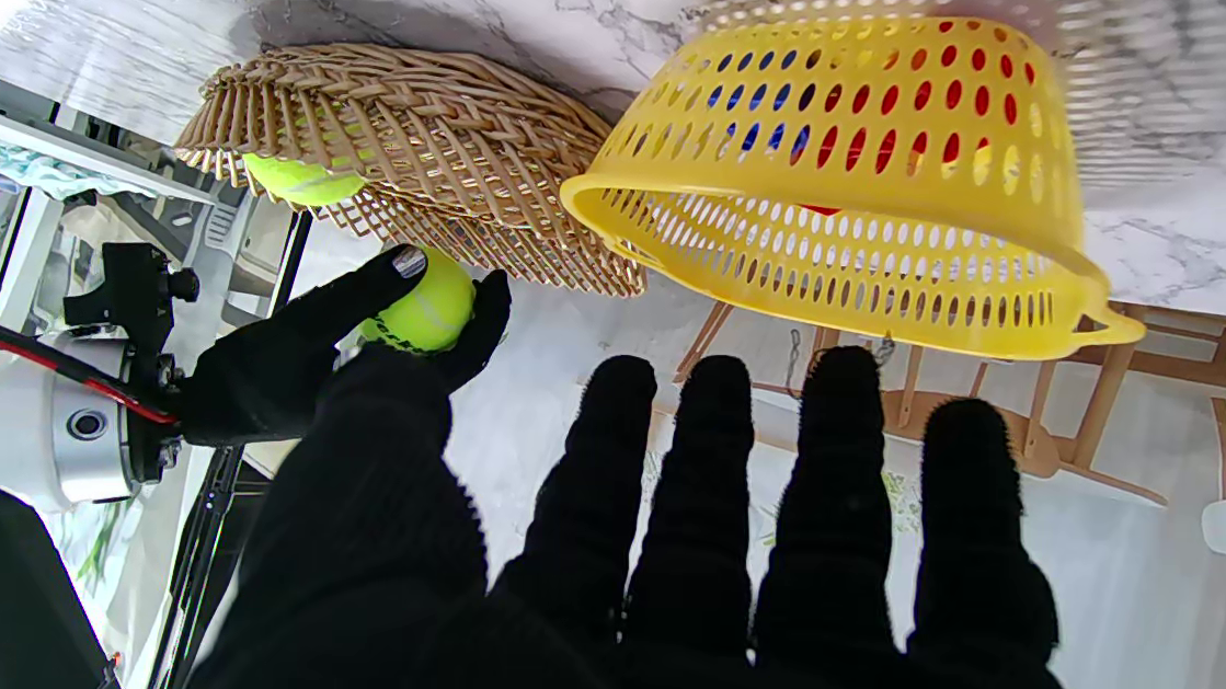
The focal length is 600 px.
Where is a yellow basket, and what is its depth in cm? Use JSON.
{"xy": [831, 173], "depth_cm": 13.7}
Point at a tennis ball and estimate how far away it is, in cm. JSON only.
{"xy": [300, 182], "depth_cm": 33.7}
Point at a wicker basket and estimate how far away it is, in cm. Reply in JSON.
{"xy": [466, 140], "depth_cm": 25.0}
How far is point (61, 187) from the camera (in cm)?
160.2
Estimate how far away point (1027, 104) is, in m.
0.141
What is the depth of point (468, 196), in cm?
24.6
